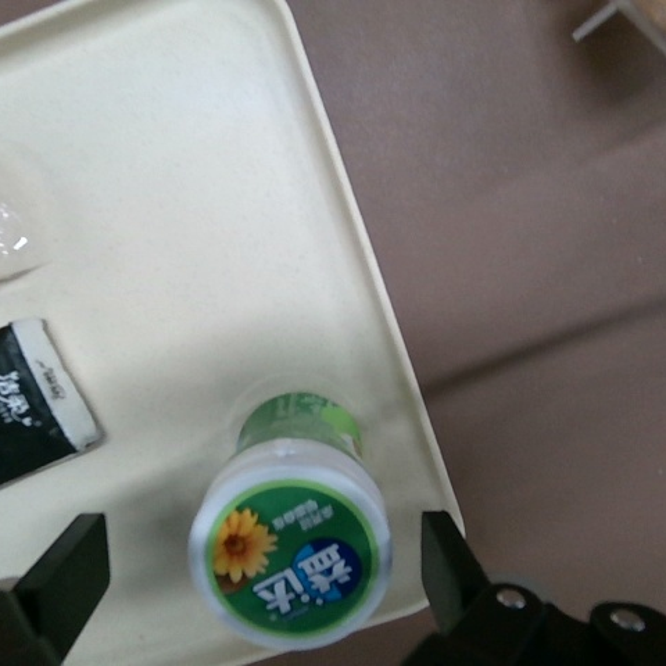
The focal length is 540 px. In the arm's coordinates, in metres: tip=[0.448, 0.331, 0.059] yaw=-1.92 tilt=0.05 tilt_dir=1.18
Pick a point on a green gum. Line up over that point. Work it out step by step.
Green gum: pixel (289, 543)
Spot straight below the gripper: (269, 517)
Offset right in the image ≈ 0.007 m
Offset up in the image ≈ 0.001 m
Image right, in the arm's axes = (cos(yaw), sin(yaw)) = (cos(-1.92), sin(-1.92)) = (-0.342, -0.940)
Image up, in the arm's axes = (-sin(yaw), cos(yaw)) = (0.940, -0.342)
Move = offset right × image right + offset up × image up = 0.007 × (-0.342, -0.940) + 0.001 × (0.940, -0.342) = (-0.001, -0.007) m
New position = tip + move = (0.448, 0.331) + (-0.001, -0.007) = (0.447, 0.324) m
Length of the move = √((-0.001)² + (-0.007)²) = 0.007 m
Lined up already (within 0.02 m)? 0.007 < 0.02, so yes
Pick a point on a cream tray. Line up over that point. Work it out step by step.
Cream tray: pixel (200, 208)
Spot straight below the gripper: (269, 517)
Offset right in the image ≈ -0.032 m
Offset up in the image ≈ 0.096 m
Image right, in the arm's axes = (cos(yaw), sin(yaw)) = (cos(-1.92), sin(-1.92)) = (-0.342, -0.940)
Image up, in the arm's axes = (-sin(yaw), cos(yaw)) = (0.940, -0.342)
Move = offset right × image right + offset up × image up = -0.032 × (-0.342, -0.940) + 0.096 × (0.940, -0.342) = (0.101, -0.003) m
New position = tip + move = (0.448, 0.331) + (0.101, -0.003) = (0.549, 0.328) m
Length of the move = √(0.101² + (-0.003)²) = 0.101 m
Lined up already (within 0.02 m)? 0.101 ≥ 0.02, so no
